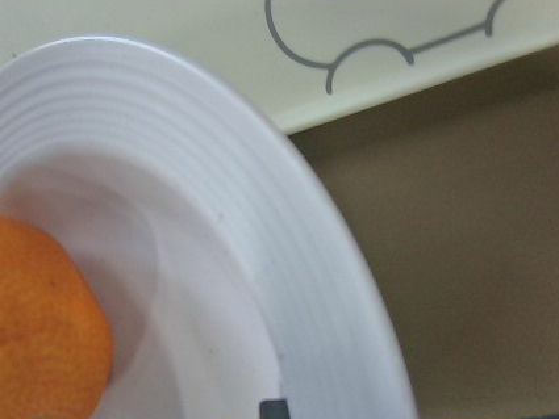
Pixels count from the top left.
Between the white round plate located at (226, 233) and pixel (554, 153), the more distant from the lens is pixel (554, 153).
The distance between the camera and pixel (304, 12) comes out to 8.7 inches.
Pixel (265, 304) and the white round plate located at (226, 233) sit about 0.7 inches from each other.
The z-distance from the camera to pixel (503, 327) is 8.3 inches.
Between pixel (265, 304) and pixel (17, 409), the object deeper in the scene is pixel (17, 409).
